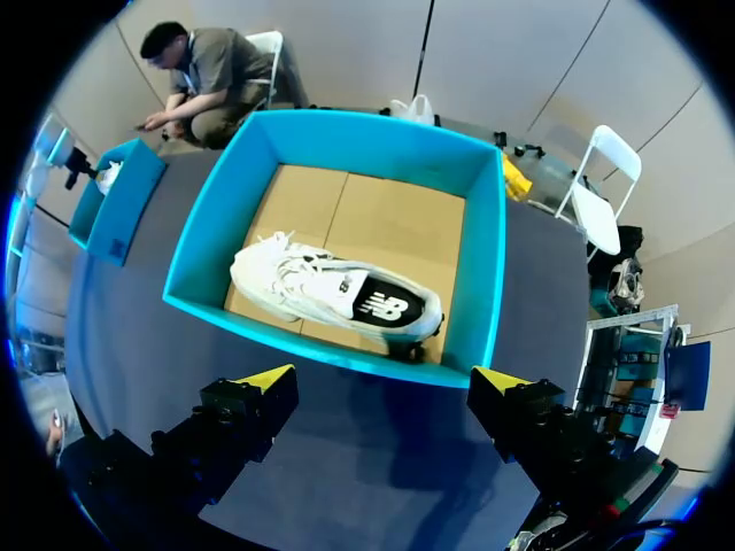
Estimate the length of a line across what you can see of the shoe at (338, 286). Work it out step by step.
True span ~ 6.9 cm
Opposite edges: (325, 322), (348, 261)
Span in pixels = sqrt((348 - 325)**2 + (322 - 261)**2) = 65 px
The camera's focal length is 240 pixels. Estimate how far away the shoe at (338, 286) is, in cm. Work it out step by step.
Distance from the camera = focal length * true span / span in pixels = 240 * 6.9 / 65 = 25.5 cm
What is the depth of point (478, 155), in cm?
28.8
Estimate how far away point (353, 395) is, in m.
0.323
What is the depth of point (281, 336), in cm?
23.3
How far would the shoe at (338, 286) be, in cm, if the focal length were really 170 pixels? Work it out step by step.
Distance from the camera = focal length * true span / span in pixels = 170 * 6.9 / 65 = 18.0 cm
